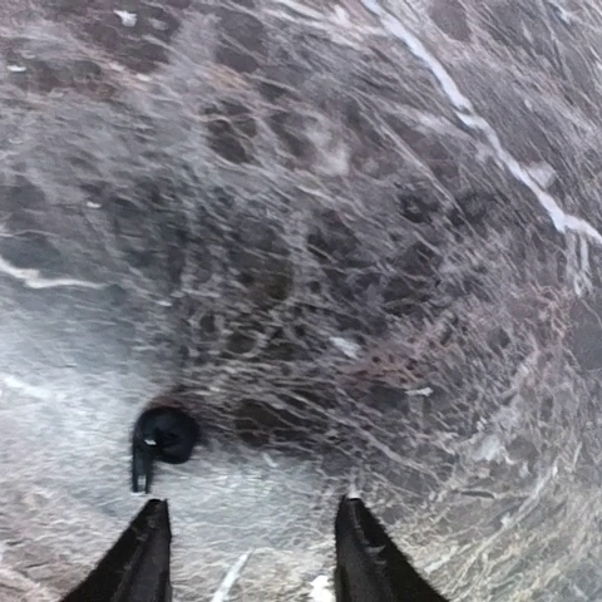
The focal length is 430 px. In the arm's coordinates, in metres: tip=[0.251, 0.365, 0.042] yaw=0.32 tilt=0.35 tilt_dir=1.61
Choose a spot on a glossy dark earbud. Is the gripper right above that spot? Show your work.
Glossy dark earbud: at (164, 433)
Spot straight below the gripper: (243, 467)
Error right in the picture ≈ -0.022 m
Error up in the picture ≈ 0.013 m
Picture right, in the arm's axes = (cos(yaw), sin(yaw)) = (cos(0.32), sin(0.32)) = (0.949, 0.315)
Picture up, in the arm's axes = (-sin(yaw), cos(yaw)) = (-0.315, 0.949)
Move = error right × picture right + error up × picture up = -0.022 × (0.949, 0.315) + 0.013 × (-0.315, 0.949) = (-0.025, 0.005) m
New position = tip + move = (0.251, 0.365) + (-0.025, 0.005) = (0.226, 0.370) m
Length of the move = √((-0.025)² + 0.005²) = 0.025 m
Lined up (within 0.02 m)? 0.025 ≥ 0.02, so no
